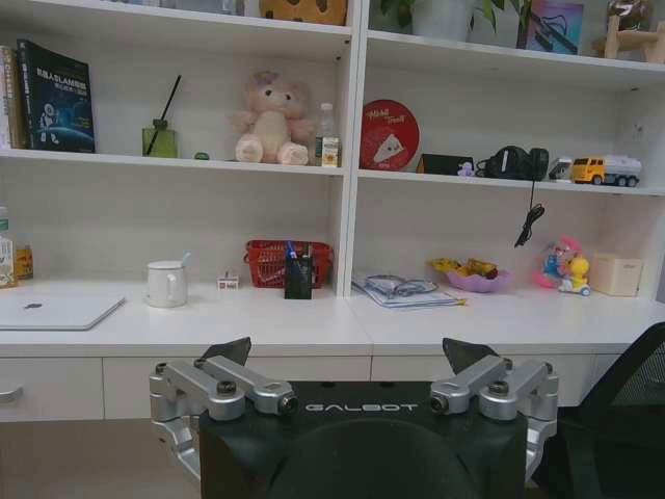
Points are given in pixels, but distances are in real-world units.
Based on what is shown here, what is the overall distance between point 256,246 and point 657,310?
119.1 cm

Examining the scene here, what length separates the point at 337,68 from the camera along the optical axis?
1.222 meters

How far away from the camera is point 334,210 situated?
4.009 ft

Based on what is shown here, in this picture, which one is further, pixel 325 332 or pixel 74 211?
pixel 74 211

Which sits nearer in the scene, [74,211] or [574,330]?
[574,330]

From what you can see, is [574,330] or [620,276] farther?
[620,276]

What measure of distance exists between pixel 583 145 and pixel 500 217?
0.386 meters

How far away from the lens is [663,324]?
2.505ft

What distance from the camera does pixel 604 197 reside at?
142.7 centimetres

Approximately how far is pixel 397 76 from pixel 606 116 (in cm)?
76.1

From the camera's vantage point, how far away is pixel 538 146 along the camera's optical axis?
1.376 metres

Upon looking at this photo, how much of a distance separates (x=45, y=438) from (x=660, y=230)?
6.556ft

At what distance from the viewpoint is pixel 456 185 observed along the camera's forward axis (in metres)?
1.323

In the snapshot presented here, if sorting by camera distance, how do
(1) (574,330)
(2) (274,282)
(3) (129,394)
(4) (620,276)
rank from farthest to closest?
(4) (620,276) → (2) (274,282) → (1) (574,330) → (3) (129,394)

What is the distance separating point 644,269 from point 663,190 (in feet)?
0.837

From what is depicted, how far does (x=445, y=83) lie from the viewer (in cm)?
129.4

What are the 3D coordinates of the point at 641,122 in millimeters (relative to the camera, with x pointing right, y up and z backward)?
(1028, 427, -1315)

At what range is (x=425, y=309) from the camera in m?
1.043

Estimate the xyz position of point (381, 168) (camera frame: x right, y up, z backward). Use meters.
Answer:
(0.165, 0.254, -1.235)

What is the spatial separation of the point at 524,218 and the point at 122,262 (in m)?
1.320

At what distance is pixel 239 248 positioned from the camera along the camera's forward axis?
1.299 metres

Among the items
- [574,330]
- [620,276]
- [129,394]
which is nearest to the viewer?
[129,394]

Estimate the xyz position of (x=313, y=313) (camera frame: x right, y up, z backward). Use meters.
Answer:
(-0.033, -0.143, -0.958)
